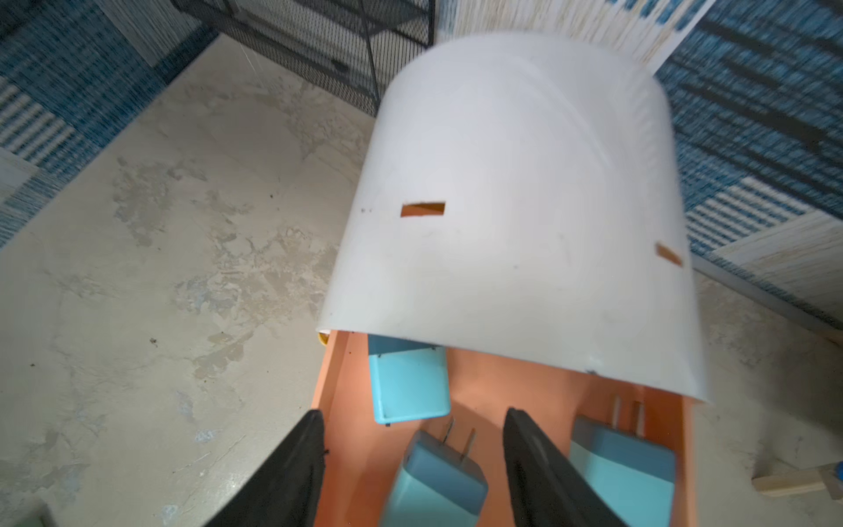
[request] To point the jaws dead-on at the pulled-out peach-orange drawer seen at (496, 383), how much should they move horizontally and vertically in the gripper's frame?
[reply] 47 mm right, 54 mm down
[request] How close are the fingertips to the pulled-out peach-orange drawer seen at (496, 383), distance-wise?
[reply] 99 mm
